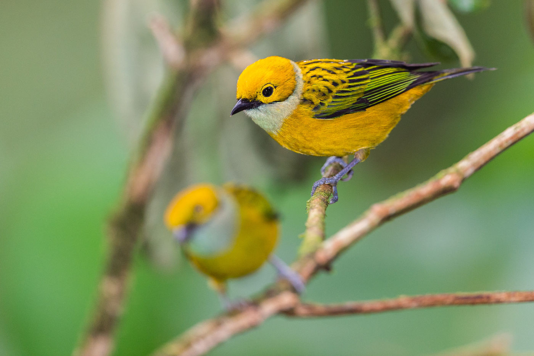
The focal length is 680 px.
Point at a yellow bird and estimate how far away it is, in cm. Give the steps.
Position in the image: (332, 103)
Edge pixels: (230, 114), (491, 69)
Span in the image = sqrt((491 - 230)^2 + (114 - 69)^2) = 265 px
Physical span: about 12.2 cm
Depth = focal length * physical span / span in the image = 680 * 12.2 / 265 = 31.3 cm
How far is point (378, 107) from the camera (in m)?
0.31
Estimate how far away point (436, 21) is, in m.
0.34
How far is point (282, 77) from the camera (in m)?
0.32
